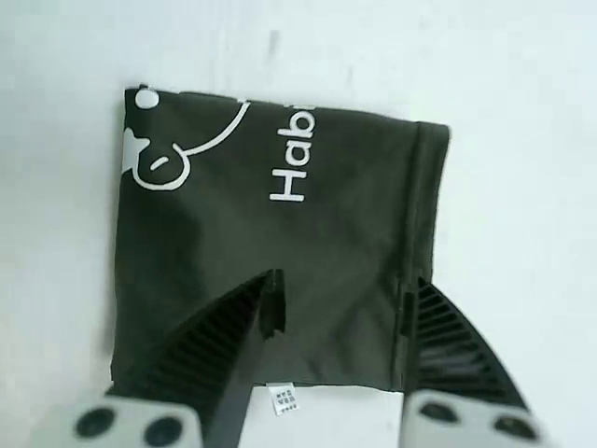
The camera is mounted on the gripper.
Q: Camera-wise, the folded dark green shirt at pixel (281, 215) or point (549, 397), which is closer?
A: Should be the folded dark green shirt at pixel (281, 215).
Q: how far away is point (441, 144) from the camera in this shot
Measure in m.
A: Roughly 0.238 m from the viewpoint.
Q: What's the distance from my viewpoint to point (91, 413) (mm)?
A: About 73 mm.
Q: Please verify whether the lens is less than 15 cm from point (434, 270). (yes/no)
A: no
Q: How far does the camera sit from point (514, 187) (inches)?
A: About 11.2 in from the camera.
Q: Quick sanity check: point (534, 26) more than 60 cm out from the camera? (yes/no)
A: no
